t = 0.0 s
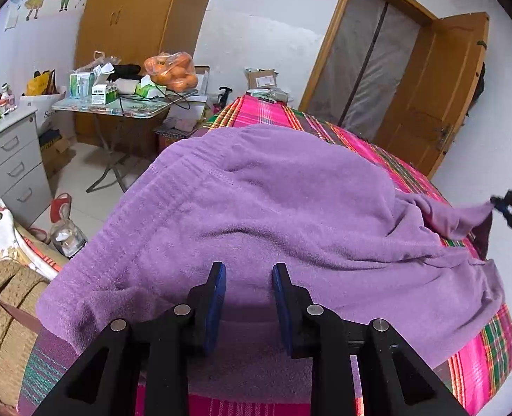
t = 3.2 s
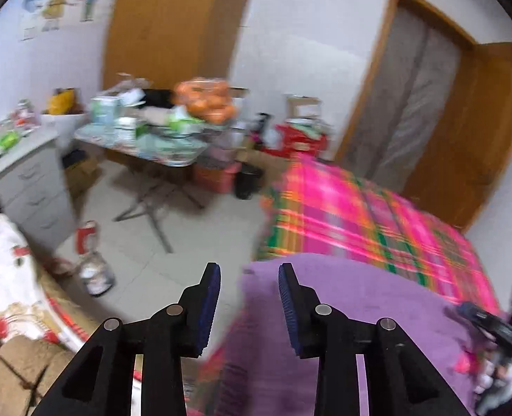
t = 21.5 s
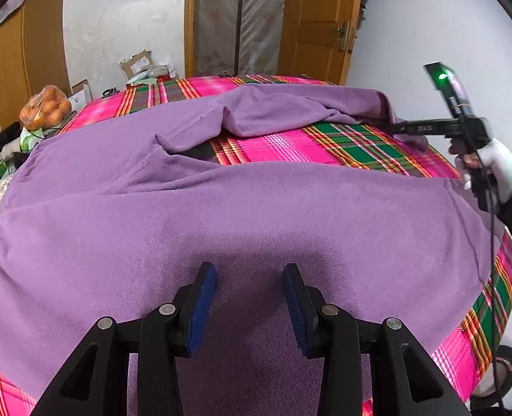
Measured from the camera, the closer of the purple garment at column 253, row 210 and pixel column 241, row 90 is the purple garment at column 253, row 210.
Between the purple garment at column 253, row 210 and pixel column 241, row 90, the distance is 10 in.
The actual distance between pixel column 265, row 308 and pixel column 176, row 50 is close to 67 in.
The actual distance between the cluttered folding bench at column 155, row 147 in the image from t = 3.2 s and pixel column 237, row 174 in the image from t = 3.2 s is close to 32 in.
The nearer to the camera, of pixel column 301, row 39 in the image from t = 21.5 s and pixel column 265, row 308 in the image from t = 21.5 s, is pixel column 265, row 308 in the image from t = 21.5 s.
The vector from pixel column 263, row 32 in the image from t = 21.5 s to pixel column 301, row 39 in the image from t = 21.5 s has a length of 20 in.
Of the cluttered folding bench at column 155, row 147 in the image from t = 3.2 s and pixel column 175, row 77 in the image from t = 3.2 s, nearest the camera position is the cluttered folding bench at column 155, row 147 in the image from t = 3.2 s.
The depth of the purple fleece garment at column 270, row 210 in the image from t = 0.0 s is 6 in.
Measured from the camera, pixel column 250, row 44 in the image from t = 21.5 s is 60 in away.
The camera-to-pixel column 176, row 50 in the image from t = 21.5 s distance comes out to 46 in.
